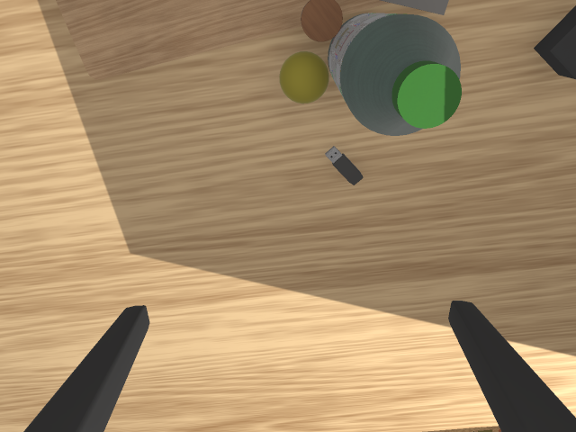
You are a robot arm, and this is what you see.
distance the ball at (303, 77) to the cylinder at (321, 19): 1.8 inches
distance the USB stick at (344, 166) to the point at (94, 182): 10.1 inches
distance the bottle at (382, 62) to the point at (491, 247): 12.2 inches
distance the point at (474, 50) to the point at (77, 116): 14.6 inches
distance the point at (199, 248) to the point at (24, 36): 10.0 inches
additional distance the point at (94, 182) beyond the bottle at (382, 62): 8.0 inches
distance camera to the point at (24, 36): 14.3 inches
